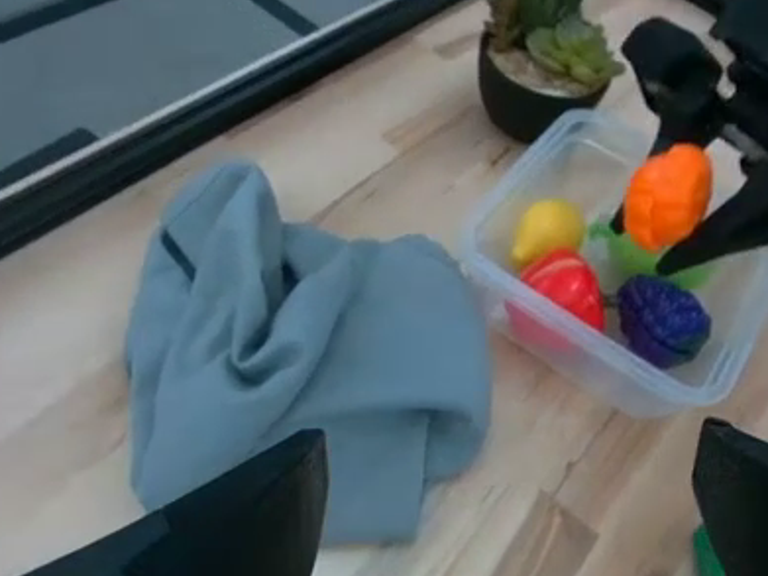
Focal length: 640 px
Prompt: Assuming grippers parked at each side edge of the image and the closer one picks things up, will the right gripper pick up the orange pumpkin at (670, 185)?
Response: Yes.

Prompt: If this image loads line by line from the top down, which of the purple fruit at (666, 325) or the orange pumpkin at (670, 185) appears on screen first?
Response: The orange pumpkin.

